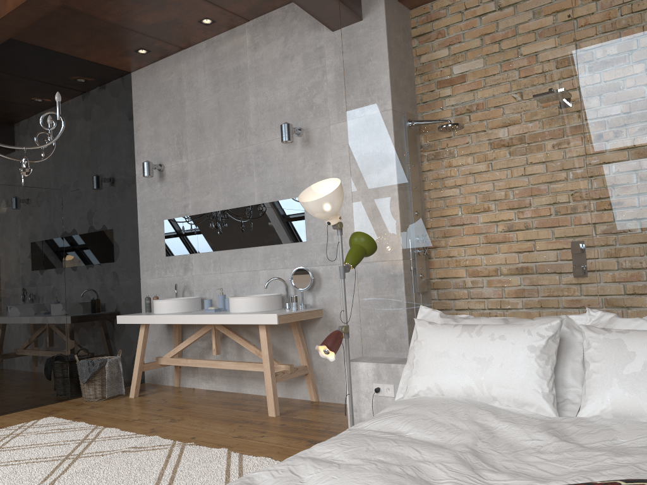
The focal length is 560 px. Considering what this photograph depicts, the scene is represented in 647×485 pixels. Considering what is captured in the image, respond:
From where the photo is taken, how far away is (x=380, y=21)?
352cm

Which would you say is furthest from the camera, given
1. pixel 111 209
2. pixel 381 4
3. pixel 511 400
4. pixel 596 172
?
pixel 111 209

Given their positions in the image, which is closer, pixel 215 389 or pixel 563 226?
pixel 563 226

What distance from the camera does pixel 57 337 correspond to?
5.24 metres

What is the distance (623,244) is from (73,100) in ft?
16.6

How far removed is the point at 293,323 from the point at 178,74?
9.37 ft

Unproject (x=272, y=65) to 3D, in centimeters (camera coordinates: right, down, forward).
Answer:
(-45, -155, 491)

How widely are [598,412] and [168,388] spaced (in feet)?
14.3

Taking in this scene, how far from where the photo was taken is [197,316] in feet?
15.2

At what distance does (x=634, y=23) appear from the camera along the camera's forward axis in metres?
2.69

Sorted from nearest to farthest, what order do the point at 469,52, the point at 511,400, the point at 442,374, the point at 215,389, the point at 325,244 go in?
the point at 511,400 < the point at 442,374 < the point at 469,52 < the point at 325,244 < the point at 215,389

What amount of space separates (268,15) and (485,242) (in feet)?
9.99

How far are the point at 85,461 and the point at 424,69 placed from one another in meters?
3.10

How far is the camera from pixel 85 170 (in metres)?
5.60

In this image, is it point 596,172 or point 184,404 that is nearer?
point 596,172

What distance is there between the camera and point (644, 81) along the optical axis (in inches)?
105

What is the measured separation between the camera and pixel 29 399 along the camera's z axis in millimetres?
4982

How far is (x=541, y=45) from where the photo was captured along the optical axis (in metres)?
2.94

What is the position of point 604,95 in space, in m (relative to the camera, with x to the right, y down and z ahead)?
(1.39, -0.72, 2.76)

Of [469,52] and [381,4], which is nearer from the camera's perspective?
[469,52]

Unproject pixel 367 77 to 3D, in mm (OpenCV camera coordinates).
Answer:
(281, -1052, 3580)

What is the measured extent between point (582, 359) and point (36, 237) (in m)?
4.66

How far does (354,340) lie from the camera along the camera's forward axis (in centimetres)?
438
